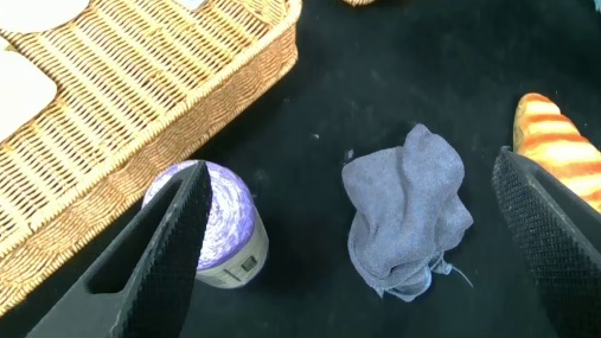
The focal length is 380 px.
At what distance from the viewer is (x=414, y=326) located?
0.956 feet

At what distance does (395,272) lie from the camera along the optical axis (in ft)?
0.92

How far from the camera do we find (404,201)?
0.906 feet

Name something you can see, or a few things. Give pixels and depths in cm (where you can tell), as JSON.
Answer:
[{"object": "grey cloth", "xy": [409, 211], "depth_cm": 26.9}, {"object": "purple bag roll", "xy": [216, 217]}]

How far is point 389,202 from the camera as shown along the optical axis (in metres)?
0.28

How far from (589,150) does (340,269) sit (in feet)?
0.76

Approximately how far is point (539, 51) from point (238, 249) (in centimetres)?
38.9

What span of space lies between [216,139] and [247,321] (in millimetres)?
159

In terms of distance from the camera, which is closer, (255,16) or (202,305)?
(202,305)

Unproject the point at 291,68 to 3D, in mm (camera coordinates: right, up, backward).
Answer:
(-9, 98, -379)

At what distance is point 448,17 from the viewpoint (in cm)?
41.4

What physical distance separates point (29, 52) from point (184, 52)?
142mm

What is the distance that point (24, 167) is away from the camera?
0.33 metres

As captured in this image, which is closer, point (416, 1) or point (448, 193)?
point (448, 193)

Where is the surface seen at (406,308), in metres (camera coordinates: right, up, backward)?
(0.084, -0.111, -0.297)

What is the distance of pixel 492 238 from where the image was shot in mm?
320

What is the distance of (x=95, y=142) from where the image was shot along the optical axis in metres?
0.34
